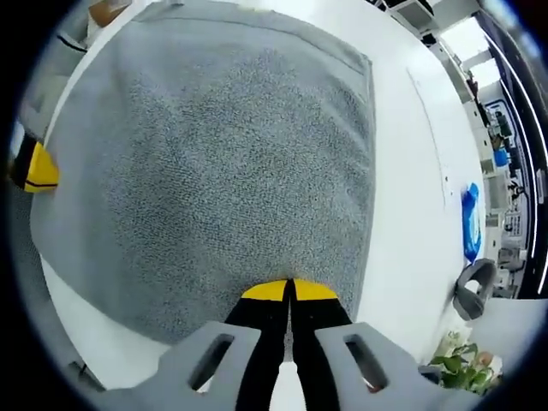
shallower of the white table located at 411,171 and the grey terry towel located at 223,154:
The grey terry towel
camera range to the point at 193,95:
11.0 cm
camera-nearest of the point at 230,212 and the point at 381,96:
The point at 230,212
distance from the grey terry towel located at 223,154 to the white table located at 411,171:
20.5 cm
the point at 211,134 camera distance:
11.3 cm
lens-to-point at 185,304 distance:
9.6 cm
